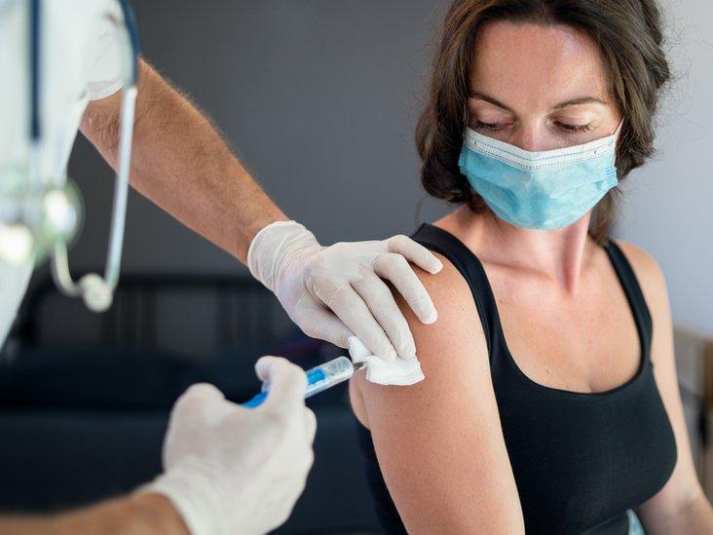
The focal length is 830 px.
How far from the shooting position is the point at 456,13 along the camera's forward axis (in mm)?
1228

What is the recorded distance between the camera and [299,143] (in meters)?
4.03

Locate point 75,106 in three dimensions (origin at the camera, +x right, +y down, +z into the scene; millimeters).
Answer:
(-299, -171, 898)

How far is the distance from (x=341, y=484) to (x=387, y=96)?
1.90 metres

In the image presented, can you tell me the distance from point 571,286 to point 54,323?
133 inches

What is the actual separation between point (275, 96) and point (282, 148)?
247mm

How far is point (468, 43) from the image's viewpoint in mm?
1166

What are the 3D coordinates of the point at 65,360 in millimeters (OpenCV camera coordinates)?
(-1159, 369, 3367)

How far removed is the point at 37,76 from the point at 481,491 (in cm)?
68

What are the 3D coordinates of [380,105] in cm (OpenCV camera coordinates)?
(11, -77, 398)

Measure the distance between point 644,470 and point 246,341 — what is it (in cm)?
277

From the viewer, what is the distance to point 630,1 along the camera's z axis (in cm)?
117

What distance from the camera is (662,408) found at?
1.30 meters

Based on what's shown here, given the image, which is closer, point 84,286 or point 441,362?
point 84,286

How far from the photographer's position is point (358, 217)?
13.2 feet

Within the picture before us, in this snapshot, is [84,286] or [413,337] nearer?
[84,286]

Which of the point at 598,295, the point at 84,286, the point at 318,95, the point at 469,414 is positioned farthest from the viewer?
the point at 318,95

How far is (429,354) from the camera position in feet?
3.38

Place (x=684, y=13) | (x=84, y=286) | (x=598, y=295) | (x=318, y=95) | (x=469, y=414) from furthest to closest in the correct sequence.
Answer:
(x=318, y=95) → (x=684, y=13) → (x=598, y=295) → (x=469, y=414) → (x=84, y=286)

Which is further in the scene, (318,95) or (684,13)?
(318,95)

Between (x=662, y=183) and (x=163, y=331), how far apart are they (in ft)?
8.59

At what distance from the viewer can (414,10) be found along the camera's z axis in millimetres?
3902

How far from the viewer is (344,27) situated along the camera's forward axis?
3.96m
